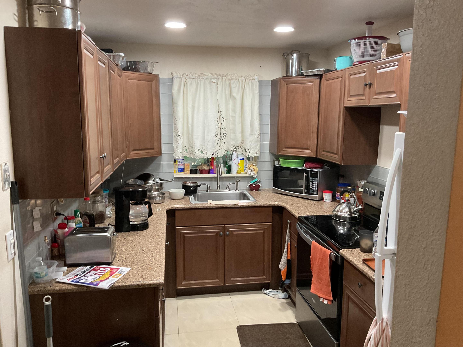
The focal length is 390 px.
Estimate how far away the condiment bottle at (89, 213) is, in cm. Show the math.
Edge pixels: (85, 197), (89, 226)
Actual span ≈ 20.3 cm
Span in pixels = √((89 − 85)² + (226 − 197)²) = 29 px
Distance from the camera = focal length × actual span / span in pixels = 390 × 20.3 / 29 = 273.0 cm
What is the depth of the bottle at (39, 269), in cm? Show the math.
Edge pixels: (36, 257), (45, 282)
Actual span ≈ 12.7 cm
Span in pixels = √((45 − 36)² + (282 − 257)²) = 27 px
Distance from the camera = focal length × actual span / span in pixels = 390 × 12.7 / 27 = 183.4 cm
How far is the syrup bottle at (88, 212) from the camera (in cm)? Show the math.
Edge pixels: (84, 197), (89, 226)
Actual span ≈ 20.4 cm
Span in pixels = √((89 − 84)² + (226 − 197)²) = 29 px
Distance from the camera = focal length × actual span / span in pixels = 390 × 20.4 / 29 = 274.3 cm
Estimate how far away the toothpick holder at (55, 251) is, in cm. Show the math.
Edge pixels: (54, 242), (56, 259)
Actual span ≈ 9.6 cm
Span in pixels = √((56 − 54)² + (259 − 242)²) = 17 px
Distance from the camera = focal length × actual span / span in pixels = 390 × 9.6 / 17 = 220.2 cm
